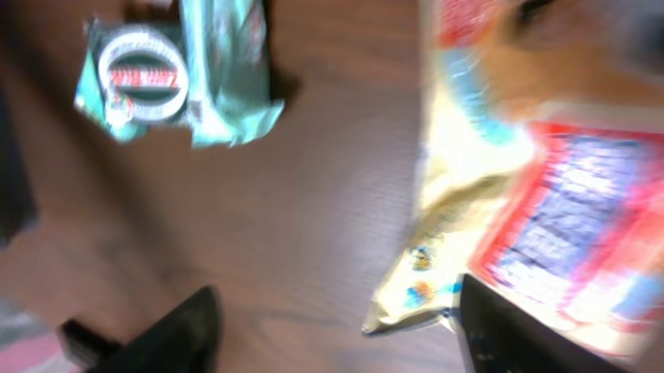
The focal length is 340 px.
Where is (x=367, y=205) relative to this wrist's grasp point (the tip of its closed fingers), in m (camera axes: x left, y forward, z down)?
(-0.025, 0.122, -0.022)

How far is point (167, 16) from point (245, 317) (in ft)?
0.851

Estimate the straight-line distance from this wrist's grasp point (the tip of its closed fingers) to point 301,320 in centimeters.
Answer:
20.4

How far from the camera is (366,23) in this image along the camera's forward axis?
180mm

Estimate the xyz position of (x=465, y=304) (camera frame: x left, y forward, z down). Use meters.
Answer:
(-0.035, 0.086, 0.031)

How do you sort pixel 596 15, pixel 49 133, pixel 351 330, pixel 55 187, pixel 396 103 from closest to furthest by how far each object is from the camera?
pixel 596 15
pixel 396 103
pixel 351 330
pixel 49 133
pixel 55 187

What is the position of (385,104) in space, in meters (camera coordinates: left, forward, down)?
(-0.032, 0.190, -0.046)

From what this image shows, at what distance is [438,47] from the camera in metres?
0.165

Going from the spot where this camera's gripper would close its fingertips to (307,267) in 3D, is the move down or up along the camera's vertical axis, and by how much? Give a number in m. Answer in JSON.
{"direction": "down", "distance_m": 0.029}

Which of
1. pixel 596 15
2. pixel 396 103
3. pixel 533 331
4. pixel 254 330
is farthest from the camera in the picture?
pixel 254 330

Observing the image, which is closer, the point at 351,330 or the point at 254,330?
the point at 351,330

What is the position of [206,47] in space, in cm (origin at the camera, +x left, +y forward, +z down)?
(6.6, 18.2, -7.5)

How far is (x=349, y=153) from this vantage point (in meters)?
0.211

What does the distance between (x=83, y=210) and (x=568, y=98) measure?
0.460 metres

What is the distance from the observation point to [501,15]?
15.0 cm

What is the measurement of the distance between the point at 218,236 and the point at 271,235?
59 millimetres

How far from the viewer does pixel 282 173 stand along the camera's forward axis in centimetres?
23.9

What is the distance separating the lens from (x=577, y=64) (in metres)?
0.146

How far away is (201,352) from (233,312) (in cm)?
25.9

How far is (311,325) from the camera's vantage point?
27.9cm

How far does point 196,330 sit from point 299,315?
0.714ft

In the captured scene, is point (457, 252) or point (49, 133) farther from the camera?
point (49, 133)

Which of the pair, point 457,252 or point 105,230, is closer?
point 457,252

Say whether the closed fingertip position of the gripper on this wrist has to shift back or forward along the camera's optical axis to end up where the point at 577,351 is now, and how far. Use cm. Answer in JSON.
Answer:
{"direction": "back", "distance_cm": 3.9}

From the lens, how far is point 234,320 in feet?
1.065

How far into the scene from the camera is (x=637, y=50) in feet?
0.448

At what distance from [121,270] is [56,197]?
122 millimetres
